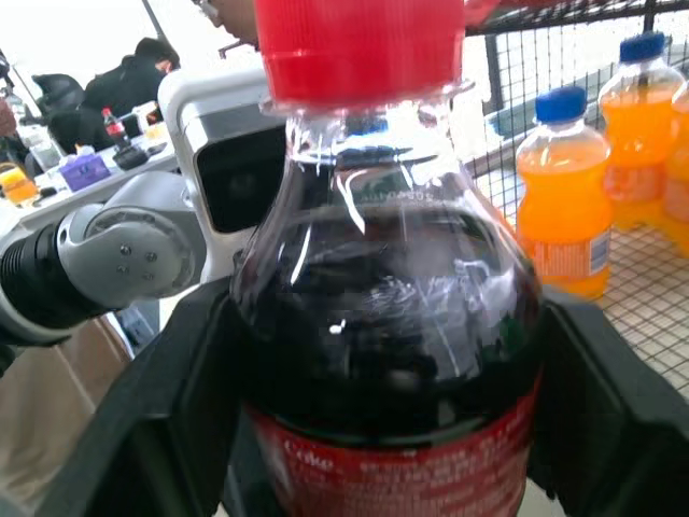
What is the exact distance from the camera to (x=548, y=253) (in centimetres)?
30.6

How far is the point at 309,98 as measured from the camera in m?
0.062

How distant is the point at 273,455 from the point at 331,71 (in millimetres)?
63

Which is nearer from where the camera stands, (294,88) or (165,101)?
(294,88)

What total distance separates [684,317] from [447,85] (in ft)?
1.049

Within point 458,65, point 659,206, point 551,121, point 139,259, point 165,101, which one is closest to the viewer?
point 458,65

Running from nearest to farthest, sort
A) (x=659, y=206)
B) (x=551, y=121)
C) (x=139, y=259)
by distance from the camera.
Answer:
(x=139, y=259), (x=551, y=121), (x=659, y=206)

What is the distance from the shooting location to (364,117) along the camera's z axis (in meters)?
0.062

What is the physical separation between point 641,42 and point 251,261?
380 millimetres

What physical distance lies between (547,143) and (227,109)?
0.790 ft

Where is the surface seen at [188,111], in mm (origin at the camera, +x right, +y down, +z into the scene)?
(-39, -38, 110)

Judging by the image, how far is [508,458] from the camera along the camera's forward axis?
0.068m

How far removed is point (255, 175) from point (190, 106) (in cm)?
2.4

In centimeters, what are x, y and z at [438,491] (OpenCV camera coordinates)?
(1.5, 3.6, 6.4)

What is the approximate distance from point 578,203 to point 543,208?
22 mm

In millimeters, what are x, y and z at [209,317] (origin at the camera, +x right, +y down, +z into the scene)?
(-22, 10, 72)

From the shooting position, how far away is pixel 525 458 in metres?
0.073

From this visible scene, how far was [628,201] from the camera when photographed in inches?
14.25

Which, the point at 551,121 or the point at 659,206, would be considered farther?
the point at 659,206

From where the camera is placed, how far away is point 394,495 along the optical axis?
64 mm

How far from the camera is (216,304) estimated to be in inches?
2.95

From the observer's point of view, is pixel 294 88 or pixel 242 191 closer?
pixel 294 88

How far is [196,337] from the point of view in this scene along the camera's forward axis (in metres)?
0.067
